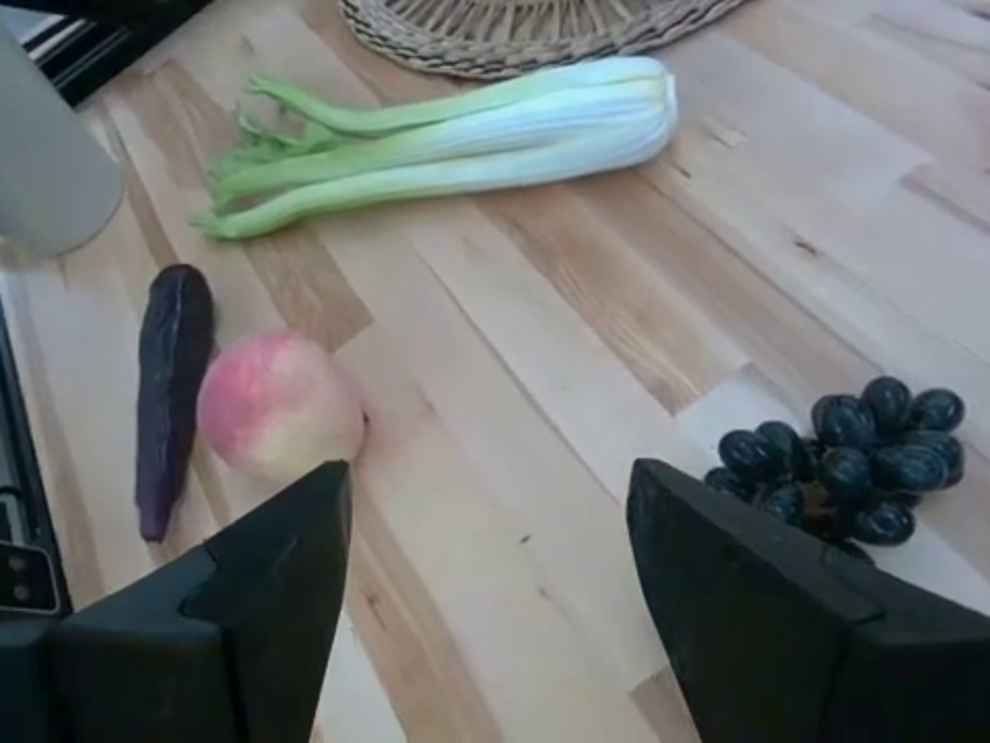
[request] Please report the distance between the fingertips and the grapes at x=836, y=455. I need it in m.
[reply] 0.176
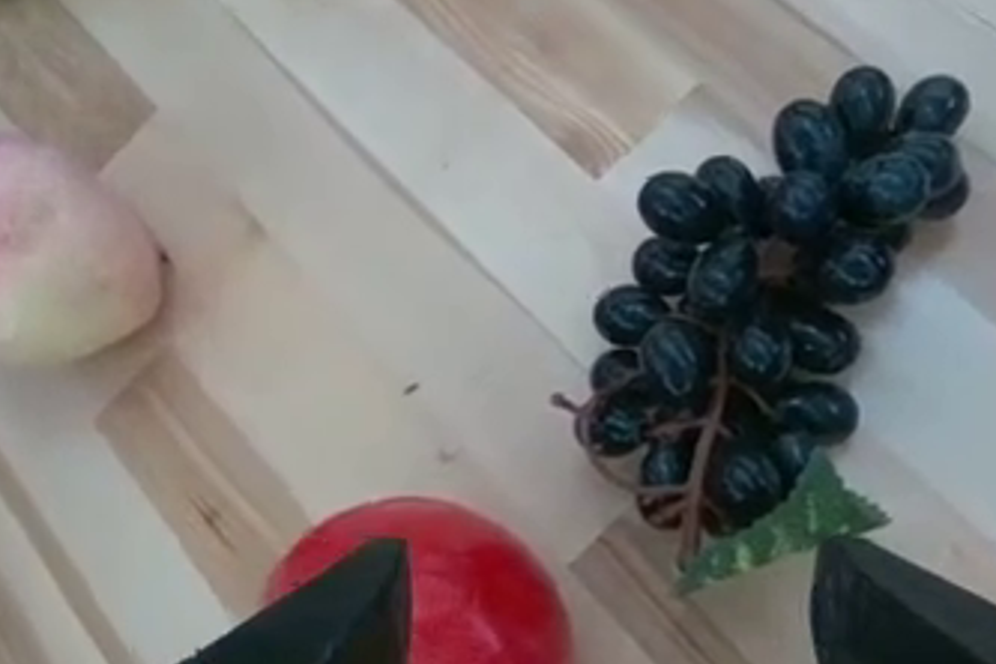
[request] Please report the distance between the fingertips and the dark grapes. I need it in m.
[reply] 0.158
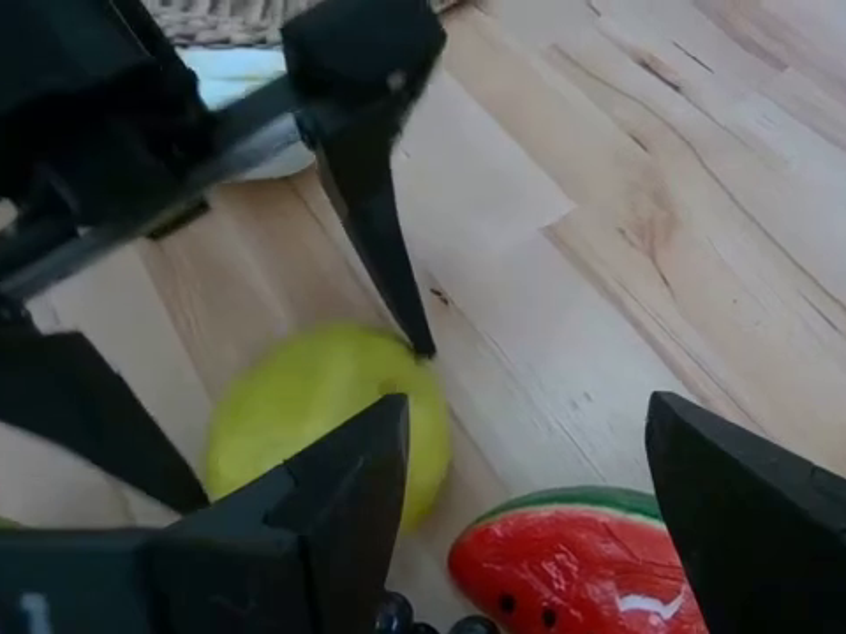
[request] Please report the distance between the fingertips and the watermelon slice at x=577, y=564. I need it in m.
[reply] 0.084
